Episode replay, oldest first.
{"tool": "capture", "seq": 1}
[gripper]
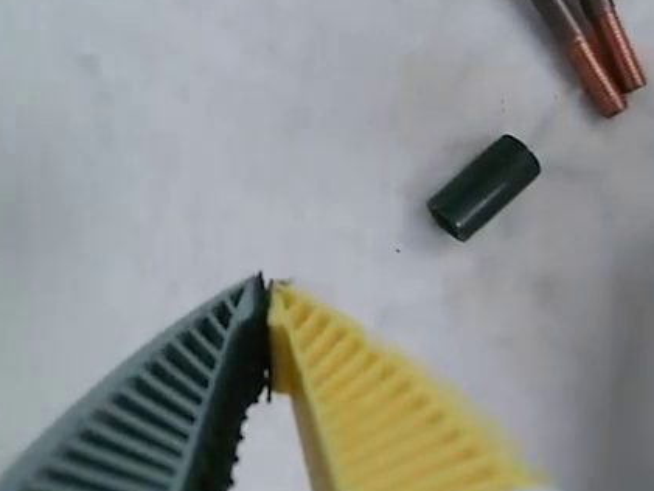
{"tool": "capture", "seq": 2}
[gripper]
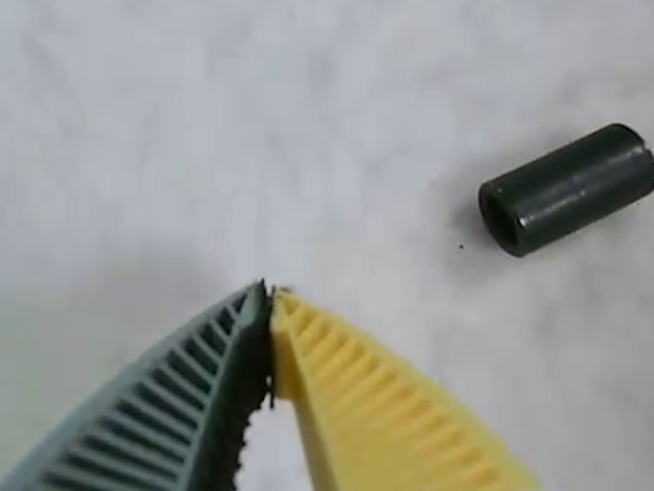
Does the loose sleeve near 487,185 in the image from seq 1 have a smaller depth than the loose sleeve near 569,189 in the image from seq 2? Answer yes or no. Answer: no
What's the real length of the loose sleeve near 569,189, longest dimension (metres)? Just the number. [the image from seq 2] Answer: 0.039
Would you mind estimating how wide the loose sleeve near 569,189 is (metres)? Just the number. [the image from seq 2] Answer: 0.018
